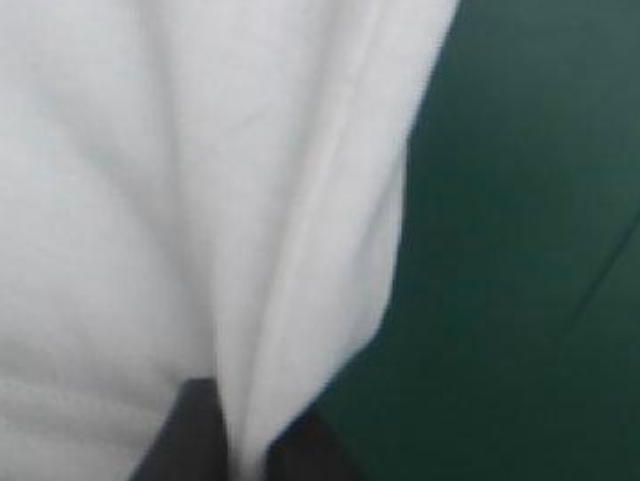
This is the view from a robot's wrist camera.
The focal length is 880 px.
**Question:** How far from the camera would you say point x=590, y=428 is? (in centimetres)
**Answer:** approx. 21.0 centimetres

**Question:** Judging from the image, how far is point x=590, y=428 from point x=397, y=322? (in centimetres)
**Answer:** approx. 4.9 centimetres

**Question:** How far apart are point x=29, y=196 and point x=536, y=110 in real space, point to point? (in centimetres)
**Answer:** approx. 10.9 centimetres

**Question:** How far are point x=470, y=78 and point x=463, y=139 from each other? (in centimetres)
**Answer:** approx. 1.3 centimetres

**Question:** Range to point x=470, y=78? (in centimetres)
**Answer:** approx. 19.0 centimetres

**Question:** i need the depth for point x=536, y=110
(in centimetres)
**Answer:** approx. 19.1 centimetres

**Question:** How far off is point x=463, y=139 from whoever took this picture? (in centimetres)
**Answer:** approx. 19.4 centimetres

**Question:** Is the camera more than 9.4 centimetres away from point x=515, y=338?
**Answer:** yes

